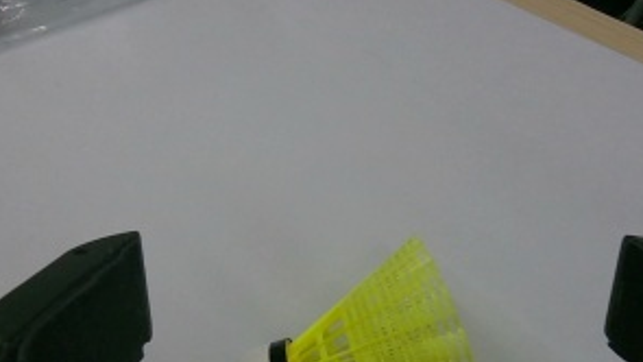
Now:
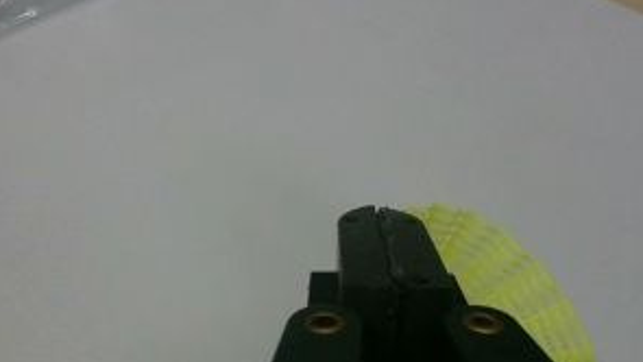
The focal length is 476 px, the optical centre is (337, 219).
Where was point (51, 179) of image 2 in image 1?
[53, 179]
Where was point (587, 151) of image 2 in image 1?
[578, 178]
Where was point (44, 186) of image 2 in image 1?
[46, 185]
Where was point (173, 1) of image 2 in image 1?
[185, 22]
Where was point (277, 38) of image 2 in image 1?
[284, 60]
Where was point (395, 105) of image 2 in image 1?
[395, 127]
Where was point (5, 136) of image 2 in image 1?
[11, 136]
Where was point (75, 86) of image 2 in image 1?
[84, 93]
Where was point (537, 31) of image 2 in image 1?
[531, 68]
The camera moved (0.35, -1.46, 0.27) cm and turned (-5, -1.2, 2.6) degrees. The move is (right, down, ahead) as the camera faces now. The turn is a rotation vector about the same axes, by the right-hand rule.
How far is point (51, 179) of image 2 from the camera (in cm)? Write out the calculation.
Same point in image 1: (53, 179)
Lens distortion: small
With the camera's turn undone = (53, 179) rotated by (5, 1.2, -2.6) degrees = (61, 150)
Disparity in y = 150 − 179 = -29 px
Pixels from centre = 150 − 219 = -69 px
Depth = (focal length × move down − pixels from centre × move ahead) ÷ disparity = (476 × (-1.46) − (-69) × 0.27) ÷ (-29) = (-694.96 − (-18.63)) ÷ (-29) = -676.33 ÷ (-29) = 23.3 cm
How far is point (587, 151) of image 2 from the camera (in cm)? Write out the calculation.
Same point in image 1: (578, 178)
Lens distortion: small
With the camera's turn undone = (578, 178) rotated by (5, 1.2, -2.6) degrees = (591, 124)
Disparity in y = 124 − 151 = -27 px
Pixels from centre = 124 − 219 = -95 px
Depth = (focal length × move down − pixels from centre × move ahead) ÷ disparity = (476 × (-1.46) − (-95) × 0.27) ÷ (-27) = (-694.96 − (-25.65)) ÷ (-27) = -669.31 ÷ (-27) = 24.8 cm
